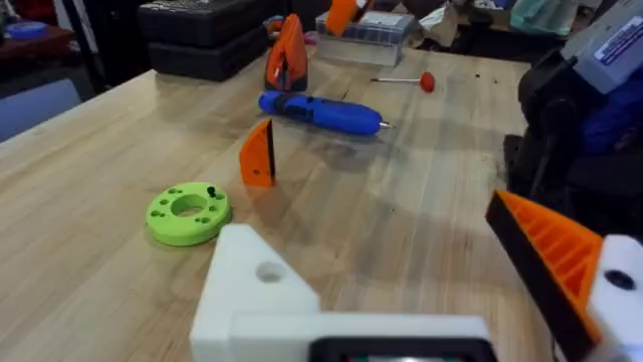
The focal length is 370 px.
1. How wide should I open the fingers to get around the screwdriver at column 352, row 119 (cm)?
approx. 4.1cm
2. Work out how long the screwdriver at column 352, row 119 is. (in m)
approx. 0.216m
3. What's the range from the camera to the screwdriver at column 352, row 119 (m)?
approx. 0.543m
